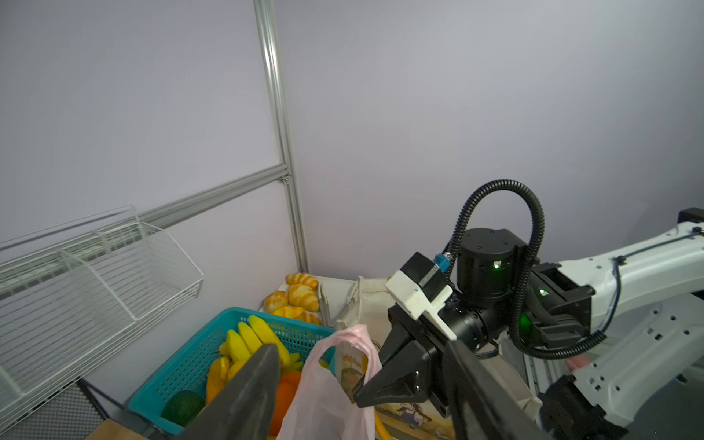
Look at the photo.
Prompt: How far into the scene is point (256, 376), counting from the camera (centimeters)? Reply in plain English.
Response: Around 7.8cm.

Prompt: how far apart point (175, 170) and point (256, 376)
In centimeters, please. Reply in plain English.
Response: They're about 59.5cm apart.

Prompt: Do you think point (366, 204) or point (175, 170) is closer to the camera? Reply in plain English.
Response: Point (175, 170) is closer.

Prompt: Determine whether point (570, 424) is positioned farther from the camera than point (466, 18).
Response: Nope.

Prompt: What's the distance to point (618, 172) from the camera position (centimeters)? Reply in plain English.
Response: The camera is 52.8cm from point (618, 172).

